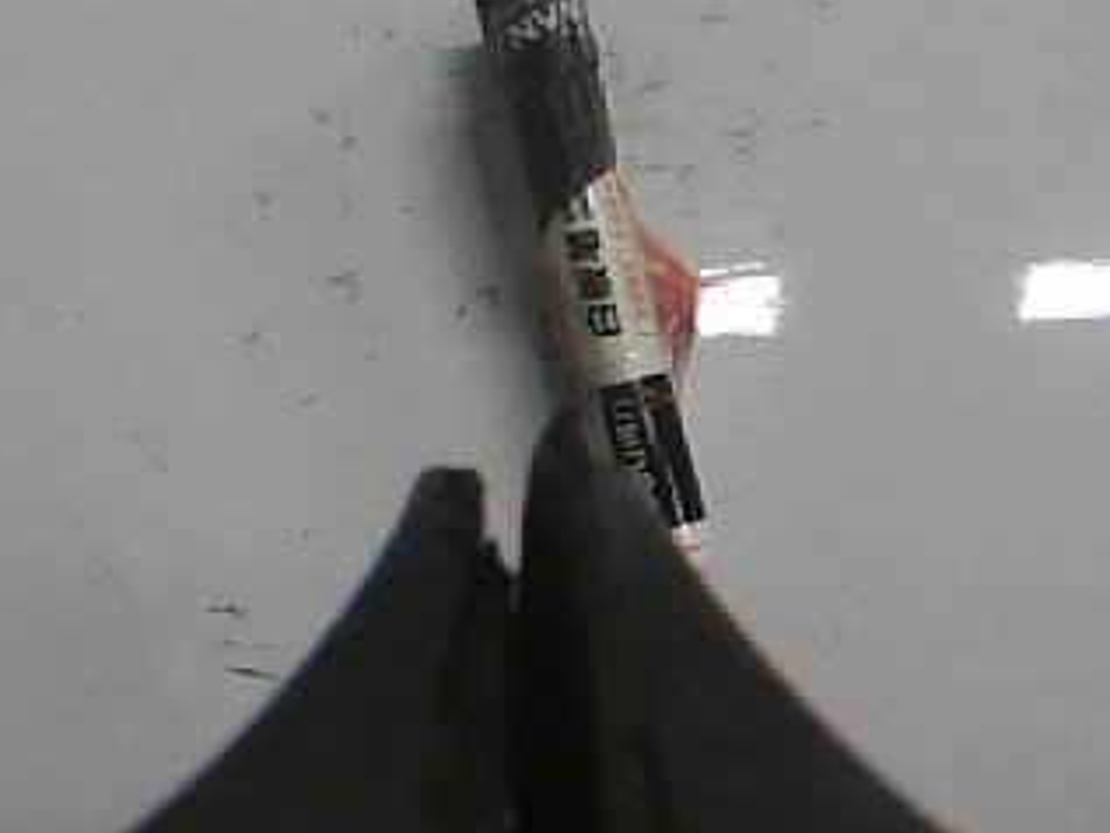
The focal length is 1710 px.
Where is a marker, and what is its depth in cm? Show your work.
Position in the image: (614, 344)
Opposite edges: (544, 279), (645, 254)
Size in pixels = √((645 - 544)² + (279 - 254)²) = 104 px
Actual size ≈ 2.0 cm
Distance = focal length · actual size / size in pixels = 1710 · 2.0 / 104 = 32.9 cm
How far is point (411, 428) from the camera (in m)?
0.349
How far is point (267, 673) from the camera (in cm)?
34.6
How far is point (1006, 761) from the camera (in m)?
0.337
